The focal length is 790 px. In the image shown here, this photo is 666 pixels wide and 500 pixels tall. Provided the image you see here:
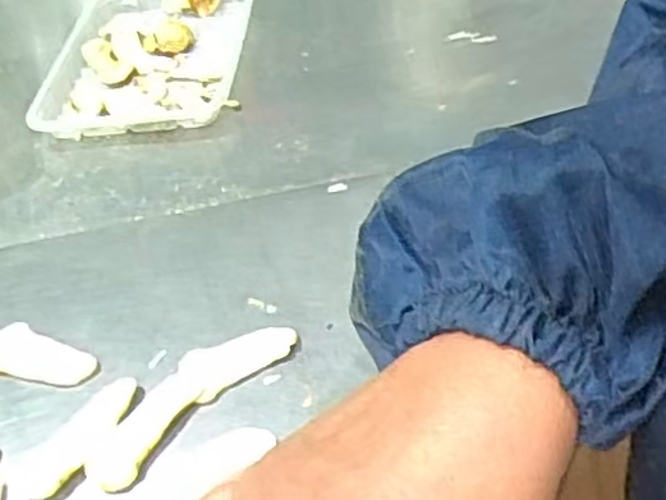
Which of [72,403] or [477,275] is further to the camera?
[72,403]

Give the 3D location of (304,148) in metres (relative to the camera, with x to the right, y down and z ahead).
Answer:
(-0.017, -0.062, 0.483)

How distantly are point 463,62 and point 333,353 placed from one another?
255 millimetres

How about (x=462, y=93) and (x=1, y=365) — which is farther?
(x=462, y=93)

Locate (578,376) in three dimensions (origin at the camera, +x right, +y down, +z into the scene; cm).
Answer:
(6.7, 3.5, 21.7)

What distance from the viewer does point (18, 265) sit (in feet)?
1.45

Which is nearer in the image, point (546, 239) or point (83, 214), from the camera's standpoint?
point (546, 239)

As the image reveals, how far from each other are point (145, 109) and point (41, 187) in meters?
0.08

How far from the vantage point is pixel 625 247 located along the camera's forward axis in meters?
0.22

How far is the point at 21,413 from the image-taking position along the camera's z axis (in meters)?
0.36

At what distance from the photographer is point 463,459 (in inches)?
8.06

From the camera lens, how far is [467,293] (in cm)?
23.5

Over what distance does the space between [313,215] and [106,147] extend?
163 mm

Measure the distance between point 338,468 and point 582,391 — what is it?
0.07 metres

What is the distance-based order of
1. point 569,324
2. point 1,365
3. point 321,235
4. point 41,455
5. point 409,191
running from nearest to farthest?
point 569,324
point 409,191
point 41,455
point 1,365
point 321,235

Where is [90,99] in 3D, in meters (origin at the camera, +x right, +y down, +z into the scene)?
(-0.166, -0.103, 0.535)

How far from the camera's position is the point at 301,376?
1.176ft

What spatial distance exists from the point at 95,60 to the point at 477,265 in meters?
0.42

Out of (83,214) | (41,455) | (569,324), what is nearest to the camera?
(569,324)

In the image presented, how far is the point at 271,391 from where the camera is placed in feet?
1.16

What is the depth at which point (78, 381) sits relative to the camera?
373 millimetres

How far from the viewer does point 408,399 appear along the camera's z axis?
22.3cm

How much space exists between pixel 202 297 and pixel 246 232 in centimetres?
5.0
